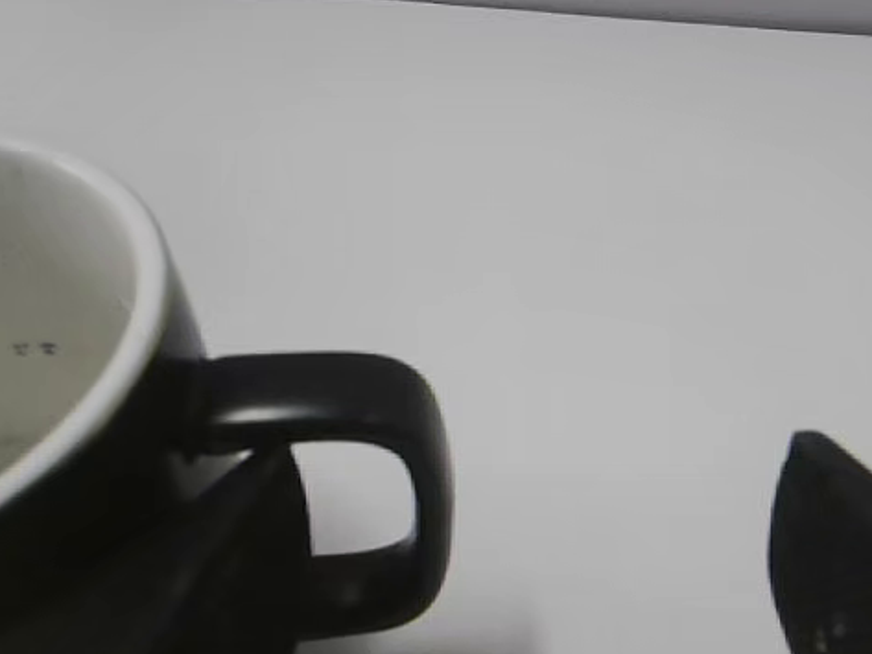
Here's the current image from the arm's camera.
<question>Do you know how far the fingertips are from the black mug at pixel (74, 468)? Round it. Tell me briefly.</question>
<answer>6 cm away.</answer>
